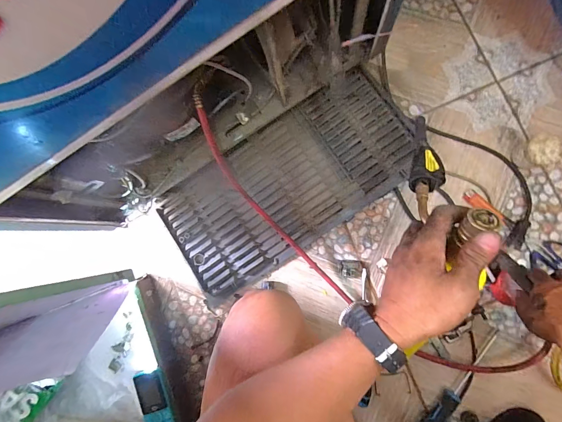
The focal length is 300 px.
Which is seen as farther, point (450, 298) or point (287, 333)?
point (287, 333)

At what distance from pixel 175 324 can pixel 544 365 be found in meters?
0.734

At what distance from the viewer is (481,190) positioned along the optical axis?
591mm

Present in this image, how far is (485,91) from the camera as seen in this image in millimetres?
607

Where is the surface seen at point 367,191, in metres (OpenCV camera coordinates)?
(0.175, -0.040, 0.602)

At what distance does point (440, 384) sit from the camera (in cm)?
58.0

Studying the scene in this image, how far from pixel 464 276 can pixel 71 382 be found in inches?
25.58

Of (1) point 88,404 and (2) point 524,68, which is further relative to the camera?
(2) point 524,68

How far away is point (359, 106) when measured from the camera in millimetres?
607

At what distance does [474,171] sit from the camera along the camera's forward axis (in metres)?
0.602

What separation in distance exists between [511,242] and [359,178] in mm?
310

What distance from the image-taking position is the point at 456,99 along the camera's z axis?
61.3 centimetres

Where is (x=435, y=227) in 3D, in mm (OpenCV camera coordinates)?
(148, 16, 284)

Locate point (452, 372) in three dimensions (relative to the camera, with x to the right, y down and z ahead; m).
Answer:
(0.335, 0.314, 0.577)

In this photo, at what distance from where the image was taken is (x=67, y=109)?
0.450 meters

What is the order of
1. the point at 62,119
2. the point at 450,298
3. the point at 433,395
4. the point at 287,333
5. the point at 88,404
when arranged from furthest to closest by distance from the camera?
1. the point at 433,395
2. the point at 88,404
3. the point at 62,119
4. the point at 287,333
5. the point at 450,298

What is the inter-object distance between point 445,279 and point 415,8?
646 mm

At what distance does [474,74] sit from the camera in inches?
24.13

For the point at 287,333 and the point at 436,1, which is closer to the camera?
the point at 287,333

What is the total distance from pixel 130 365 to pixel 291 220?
402mm

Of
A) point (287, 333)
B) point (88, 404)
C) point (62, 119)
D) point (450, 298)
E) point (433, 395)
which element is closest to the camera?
point (450, 298)

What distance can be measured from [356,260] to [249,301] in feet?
0.988

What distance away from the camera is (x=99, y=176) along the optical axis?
49.1cm
